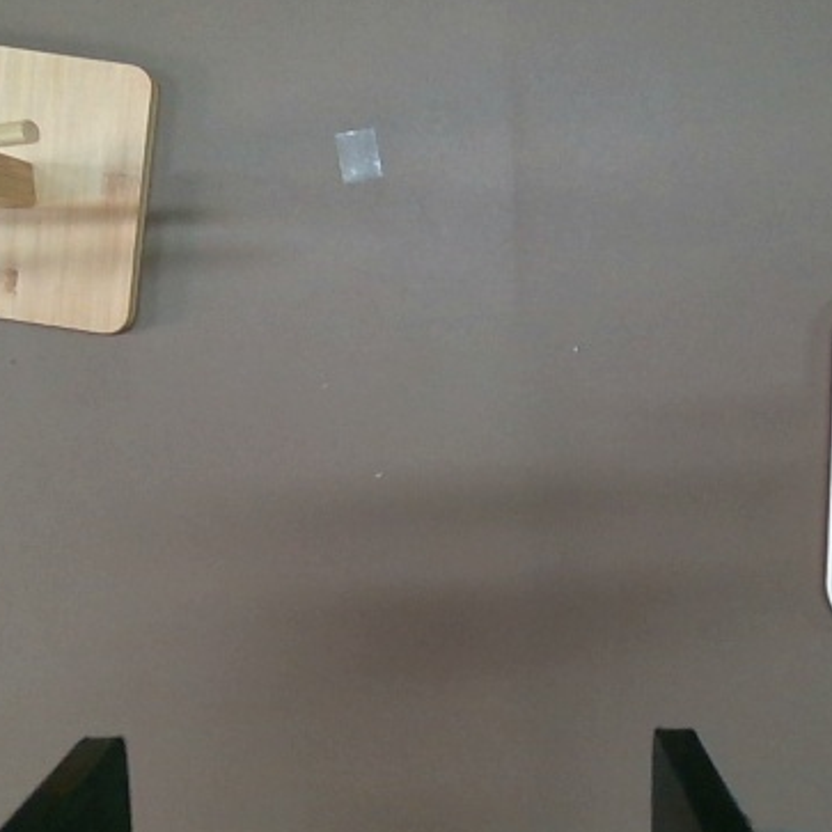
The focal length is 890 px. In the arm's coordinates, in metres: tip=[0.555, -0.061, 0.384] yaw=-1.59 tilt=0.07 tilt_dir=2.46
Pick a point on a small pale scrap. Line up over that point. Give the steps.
Small pale scrap: at (360, 166)
Going straight down, the gripper lands at: (461, 429)
Offset right in the image ≈ -0.057 m
Offset up in the image ≈ 0.160 m
Image right, in the arm's axes = (cos(yaw), sin(yaw)) = (cos(-1.59), sin(-1.59)) = (-0.019, -1.000)
Image up, in the arm's axes = (-sin(yaw), cos(yaw)) = (1.000, -0.019)
Move = offset right × image right + offset up × image up = -0.057 × (-0.019, -1.000) + 0.160 × (1.000, -0.019) = (0.161, 0.054) m
Goal = tip + move = (0.555, -0.061) + (0.161, 0.054) = (0.716, -0.007) m
Length of the move = √(0.161² + 0.054²) = 0.170 m
Lined up before the move (within 0.02 m)? 0.170 ≥ 0.02, so no
